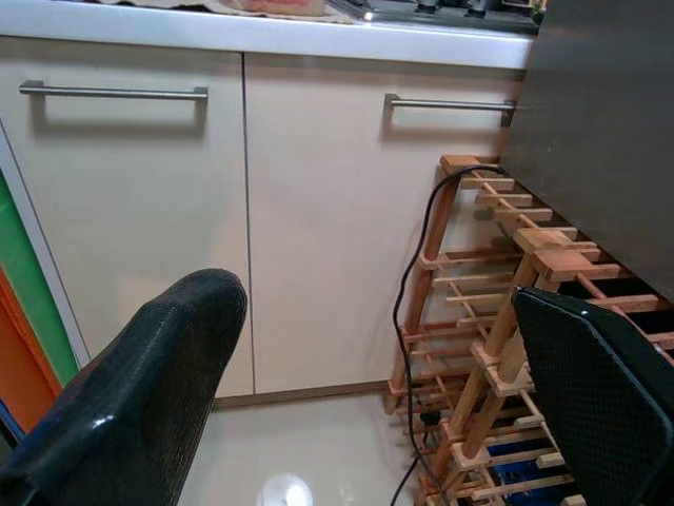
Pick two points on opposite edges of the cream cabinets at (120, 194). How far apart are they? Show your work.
Real size: about 28.2 cm
Edges: (31, 197), (244, 190)
Size in the image = sqrt((244 - 31)^2 + (197 - 190)^2) = 213 px
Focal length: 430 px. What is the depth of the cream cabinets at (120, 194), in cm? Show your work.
Distance from the camera = focal length * real size / size in the image = 430 * 28.2 / 213 = 56.9 cm
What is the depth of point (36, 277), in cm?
63.3
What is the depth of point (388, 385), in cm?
99.5
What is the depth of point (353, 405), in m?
0.971
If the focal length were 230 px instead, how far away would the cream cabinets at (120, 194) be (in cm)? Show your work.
Distance from the camera = focal length * real size / size in the image = 230 * 28.2 / 213 = 30.5 cm
